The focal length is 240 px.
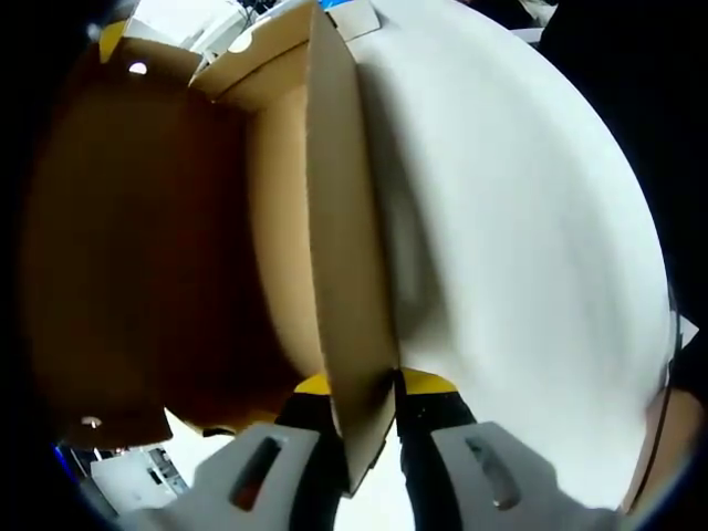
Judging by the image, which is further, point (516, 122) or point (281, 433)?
point (516, 122)

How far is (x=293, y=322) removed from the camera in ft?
0.533

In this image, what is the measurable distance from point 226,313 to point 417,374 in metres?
0.169

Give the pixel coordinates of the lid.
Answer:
(111, 243)

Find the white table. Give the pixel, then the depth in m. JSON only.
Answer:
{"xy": [520, 243], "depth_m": 0.117}

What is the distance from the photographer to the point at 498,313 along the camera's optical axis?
0.119 meters

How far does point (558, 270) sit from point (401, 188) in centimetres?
11.3

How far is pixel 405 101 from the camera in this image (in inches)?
5.74

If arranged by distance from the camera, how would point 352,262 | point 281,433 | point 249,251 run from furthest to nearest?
1. point 249,251
2. point 352,262
3. point 281,433

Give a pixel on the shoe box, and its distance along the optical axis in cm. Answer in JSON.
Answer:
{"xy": [277, 210], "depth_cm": 17.1}

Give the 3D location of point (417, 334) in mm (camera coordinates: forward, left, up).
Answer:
(134, -28, -39)

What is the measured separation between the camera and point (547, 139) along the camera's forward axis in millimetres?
110

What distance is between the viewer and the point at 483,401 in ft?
0.382

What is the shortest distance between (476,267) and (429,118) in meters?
0.109

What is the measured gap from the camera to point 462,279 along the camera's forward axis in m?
0.128

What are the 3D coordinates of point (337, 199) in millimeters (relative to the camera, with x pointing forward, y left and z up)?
(86, 12, 26)

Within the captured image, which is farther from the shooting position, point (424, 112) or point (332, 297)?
point (424, 112)

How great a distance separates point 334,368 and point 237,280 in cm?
16.2

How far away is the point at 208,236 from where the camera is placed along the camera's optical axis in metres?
0.167

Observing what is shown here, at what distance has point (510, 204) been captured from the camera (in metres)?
0.120
